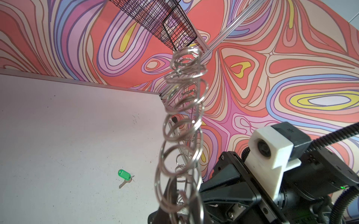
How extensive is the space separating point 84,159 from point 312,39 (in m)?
1.029

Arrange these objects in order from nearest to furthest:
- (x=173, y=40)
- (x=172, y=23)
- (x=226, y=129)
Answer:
(x=172, y=23) < (x=173, y=40) < (x=226, y=129)

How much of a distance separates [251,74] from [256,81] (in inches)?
1.83

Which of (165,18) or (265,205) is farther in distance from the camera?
(165,18)

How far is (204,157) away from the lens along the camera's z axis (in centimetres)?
84.9

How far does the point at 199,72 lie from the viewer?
0.300 ft

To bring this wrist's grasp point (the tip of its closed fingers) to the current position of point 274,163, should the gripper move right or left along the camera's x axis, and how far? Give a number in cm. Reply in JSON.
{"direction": "right", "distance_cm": 9.6}

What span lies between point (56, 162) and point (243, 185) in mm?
456

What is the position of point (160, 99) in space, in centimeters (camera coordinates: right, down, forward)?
(-14.8, -7.7, 92.5)

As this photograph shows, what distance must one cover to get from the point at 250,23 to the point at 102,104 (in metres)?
0.871

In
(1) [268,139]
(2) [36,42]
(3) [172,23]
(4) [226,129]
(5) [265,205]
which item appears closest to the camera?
(1) [268,139]

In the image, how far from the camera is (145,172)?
1.711 feet

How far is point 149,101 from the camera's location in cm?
80.8

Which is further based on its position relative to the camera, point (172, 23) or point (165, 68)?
point (165, 68)

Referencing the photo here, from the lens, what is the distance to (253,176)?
173mm

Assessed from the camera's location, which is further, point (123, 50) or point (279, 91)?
point (279, 91)

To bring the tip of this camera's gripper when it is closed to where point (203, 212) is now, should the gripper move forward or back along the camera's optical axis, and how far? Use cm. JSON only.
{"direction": "back", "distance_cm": 3.3}

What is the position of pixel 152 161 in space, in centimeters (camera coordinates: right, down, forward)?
(-12.8, 21.9, 57.7)

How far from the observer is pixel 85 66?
0.511m

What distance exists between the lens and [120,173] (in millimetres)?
445

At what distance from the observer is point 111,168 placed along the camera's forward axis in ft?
1.416

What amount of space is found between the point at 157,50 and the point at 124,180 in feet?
1.851

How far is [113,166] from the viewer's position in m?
0.441

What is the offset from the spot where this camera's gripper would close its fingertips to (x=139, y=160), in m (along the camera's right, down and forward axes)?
(-0.172, 0.147, 0.434)

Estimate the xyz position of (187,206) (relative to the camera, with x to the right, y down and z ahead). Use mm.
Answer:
(4, 46, 64)

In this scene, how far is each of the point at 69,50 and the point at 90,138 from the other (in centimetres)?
29.7

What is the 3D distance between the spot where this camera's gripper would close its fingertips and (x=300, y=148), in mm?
124
